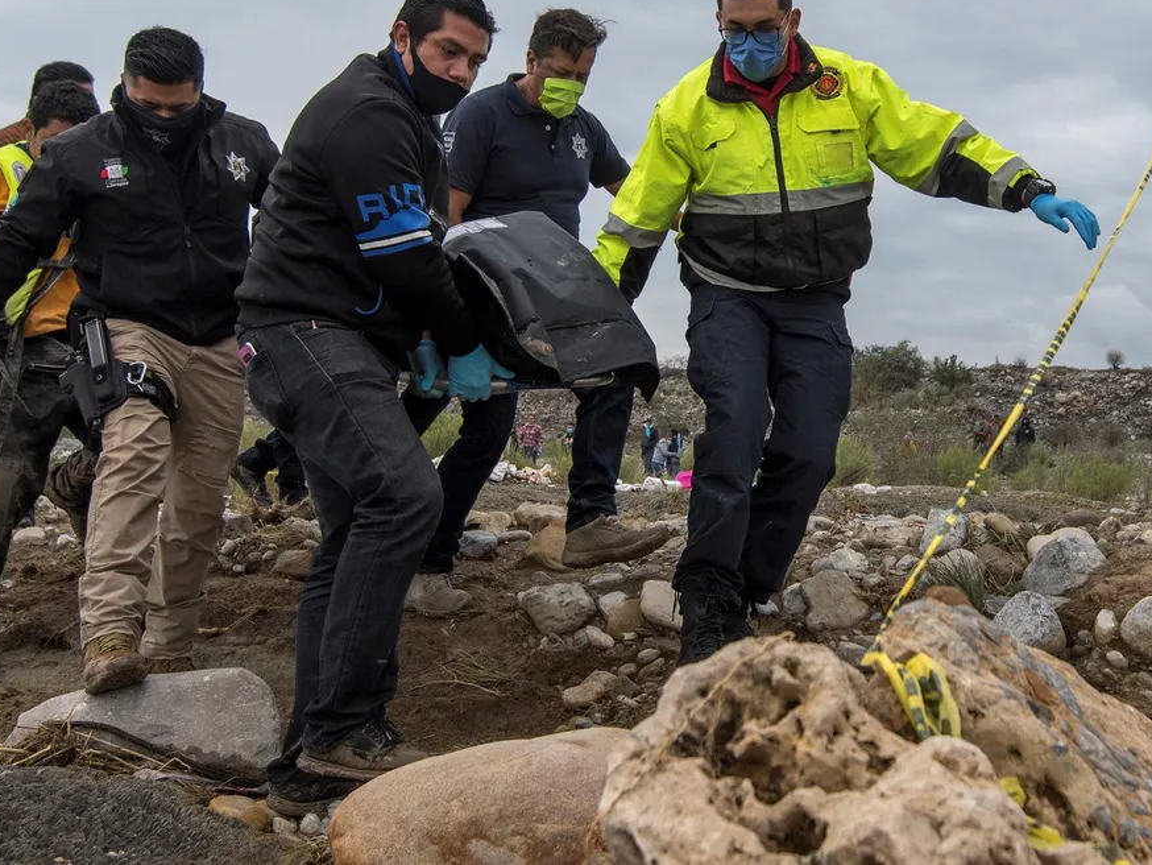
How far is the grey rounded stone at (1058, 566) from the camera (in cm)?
493.0
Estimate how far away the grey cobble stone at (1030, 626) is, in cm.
458.2
